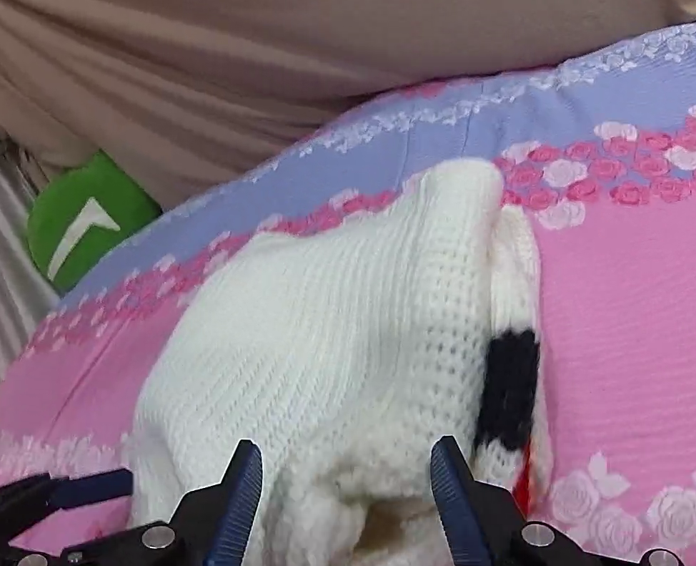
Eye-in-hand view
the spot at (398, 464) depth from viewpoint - 5 inches.
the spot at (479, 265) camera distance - 7 inches.
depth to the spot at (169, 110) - 28 inches.
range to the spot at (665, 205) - 9 inches.
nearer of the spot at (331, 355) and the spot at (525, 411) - The spot at (525, 411).
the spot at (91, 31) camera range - 23 inches.
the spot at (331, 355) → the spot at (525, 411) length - 3 inches.
